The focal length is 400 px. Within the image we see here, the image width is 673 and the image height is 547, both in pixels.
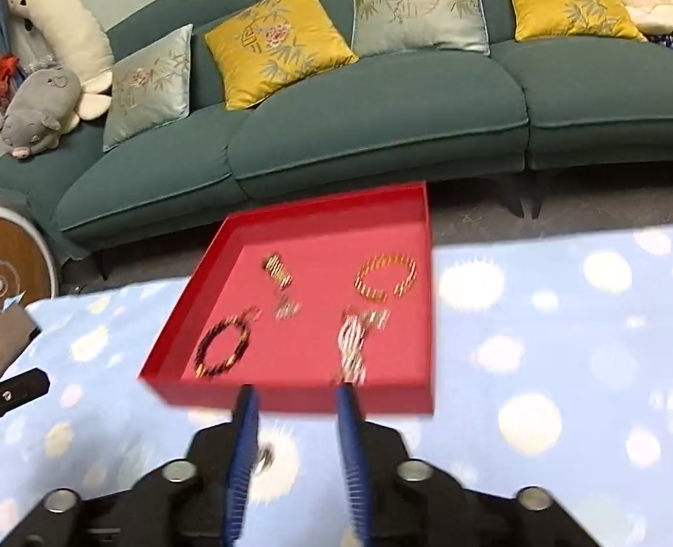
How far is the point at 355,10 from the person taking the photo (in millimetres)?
1079

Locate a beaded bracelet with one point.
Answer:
[223,348]

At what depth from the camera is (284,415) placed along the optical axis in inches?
11.74

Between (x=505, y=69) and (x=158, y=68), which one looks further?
(x=158, y=68)

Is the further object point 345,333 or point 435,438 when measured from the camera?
point 345,333

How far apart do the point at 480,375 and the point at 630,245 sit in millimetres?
219

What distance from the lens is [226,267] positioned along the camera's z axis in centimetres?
45.8

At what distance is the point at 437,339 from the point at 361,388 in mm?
96

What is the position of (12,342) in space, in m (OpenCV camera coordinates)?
(-0.515, 0.106, 0.481)

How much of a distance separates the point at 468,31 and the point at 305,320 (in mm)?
1021

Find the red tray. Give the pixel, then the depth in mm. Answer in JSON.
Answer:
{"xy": [296, 391], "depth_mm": 265}

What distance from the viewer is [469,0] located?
0.924 meters

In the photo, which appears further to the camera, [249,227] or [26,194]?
[26,194]

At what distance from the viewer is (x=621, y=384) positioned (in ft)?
0.764

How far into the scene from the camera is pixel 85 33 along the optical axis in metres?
1.324

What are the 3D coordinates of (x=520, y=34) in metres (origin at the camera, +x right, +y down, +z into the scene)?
(0.550, -0.692, 0.928)

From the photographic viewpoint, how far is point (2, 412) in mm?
160

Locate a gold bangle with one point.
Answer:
(386,275)

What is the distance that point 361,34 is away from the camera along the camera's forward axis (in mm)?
1076

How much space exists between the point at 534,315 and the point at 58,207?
138.0 cm
